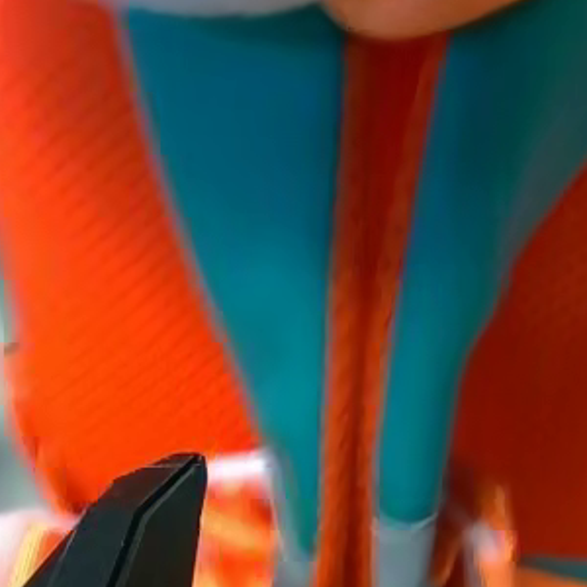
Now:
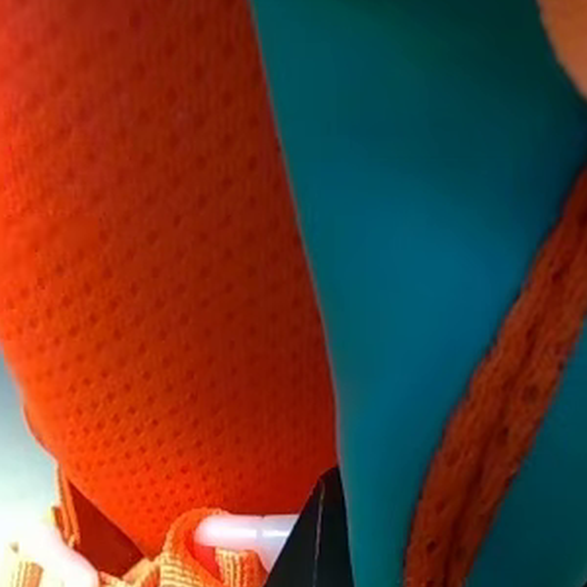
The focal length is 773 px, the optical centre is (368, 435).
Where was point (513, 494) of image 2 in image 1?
moved
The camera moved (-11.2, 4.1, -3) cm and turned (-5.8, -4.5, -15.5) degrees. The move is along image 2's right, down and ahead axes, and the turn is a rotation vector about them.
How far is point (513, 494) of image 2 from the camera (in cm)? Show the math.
Match in image 1: it moved, so can't triangulate
Depth by eye ≈ 7.2 cm
